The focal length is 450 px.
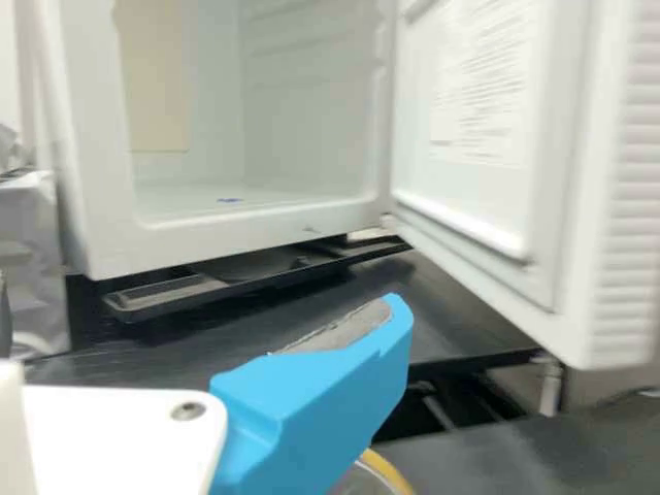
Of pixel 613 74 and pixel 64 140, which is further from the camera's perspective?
pixel 64 140

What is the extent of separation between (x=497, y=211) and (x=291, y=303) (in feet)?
0.607

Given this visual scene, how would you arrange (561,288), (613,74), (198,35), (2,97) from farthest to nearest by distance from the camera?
(198,35) → (2,97) → (561,288) → (613,74)

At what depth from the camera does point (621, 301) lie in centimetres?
19.5

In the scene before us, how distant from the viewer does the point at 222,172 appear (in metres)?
0.663

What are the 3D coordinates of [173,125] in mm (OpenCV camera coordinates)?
(-216, -165, 610)

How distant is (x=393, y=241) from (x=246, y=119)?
11.77 inches

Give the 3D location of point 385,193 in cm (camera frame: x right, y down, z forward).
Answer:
(5.8, -6.1, 50.8)

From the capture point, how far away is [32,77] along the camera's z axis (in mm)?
342

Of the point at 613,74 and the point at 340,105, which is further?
the point at 340,105

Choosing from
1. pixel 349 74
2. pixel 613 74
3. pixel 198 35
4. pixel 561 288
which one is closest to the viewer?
pixel 613 74

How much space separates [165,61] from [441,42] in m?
0.397

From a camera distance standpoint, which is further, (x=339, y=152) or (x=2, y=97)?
(x=339, y=152)

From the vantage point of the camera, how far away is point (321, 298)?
39.1 cm

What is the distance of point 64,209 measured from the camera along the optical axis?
31.5cm

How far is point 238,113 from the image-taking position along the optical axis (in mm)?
659

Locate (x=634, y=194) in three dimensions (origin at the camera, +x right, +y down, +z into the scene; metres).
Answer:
(0.123, -0.022, 0.186)

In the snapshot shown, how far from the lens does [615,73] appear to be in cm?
17.9

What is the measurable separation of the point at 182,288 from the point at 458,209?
0.221 m

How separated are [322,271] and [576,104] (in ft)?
0.838

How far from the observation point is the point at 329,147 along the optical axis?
1.784 feet

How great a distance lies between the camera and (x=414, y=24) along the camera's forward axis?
1.354ft
